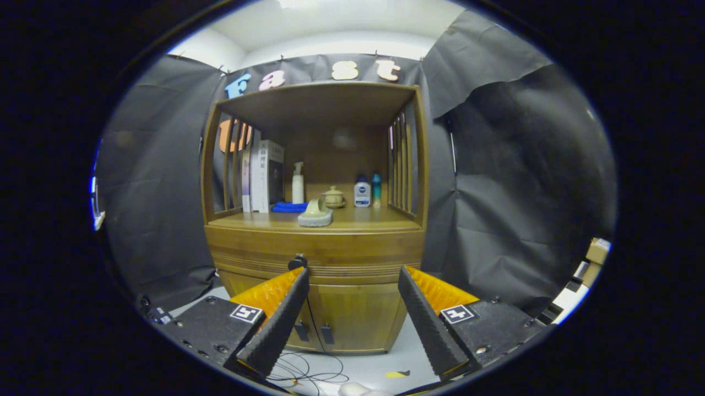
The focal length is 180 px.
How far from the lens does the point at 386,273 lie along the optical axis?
0.353 m

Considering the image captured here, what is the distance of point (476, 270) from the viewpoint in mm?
627

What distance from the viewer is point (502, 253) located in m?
0.544

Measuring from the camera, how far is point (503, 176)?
595mm

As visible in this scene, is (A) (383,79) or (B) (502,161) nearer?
(B) (502,161)

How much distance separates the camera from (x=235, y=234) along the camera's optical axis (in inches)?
12.98

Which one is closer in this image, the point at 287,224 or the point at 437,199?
the point at 287,224

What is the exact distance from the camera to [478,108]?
2.073 ft

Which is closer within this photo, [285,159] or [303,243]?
[303,243]

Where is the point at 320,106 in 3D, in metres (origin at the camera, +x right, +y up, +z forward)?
(-0.111, 0.322, 0.448)

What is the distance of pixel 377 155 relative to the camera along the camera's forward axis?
67.8cm

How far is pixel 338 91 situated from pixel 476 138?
77.8 cm

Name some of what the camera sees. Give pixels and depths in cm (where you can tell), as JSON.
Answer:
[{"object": "desk", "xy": [374, 220], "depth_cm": 44.0}, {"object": "small lidded pot", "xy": [334, 197], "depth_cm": 61.4}, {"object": "pale floor", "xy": [396, 352]}, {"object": "blue cloth", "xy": [289, 207], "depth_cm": 54.2}, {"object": "white pump bottle", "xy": [298, 184], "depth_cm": 63.4}, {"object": "slim teal bottle", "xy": [375, 188], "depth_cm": 67.4}]

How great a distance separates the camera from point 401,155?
48.6 centimetres

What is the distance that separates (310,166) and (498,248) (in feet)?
3.004

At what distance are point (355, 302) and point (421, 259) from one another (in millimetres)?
197

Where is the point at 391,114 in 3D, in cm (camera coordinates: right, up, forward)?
(11.2, 32.5, 50.7)

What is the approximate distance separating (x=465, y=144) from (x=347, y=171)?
710mm
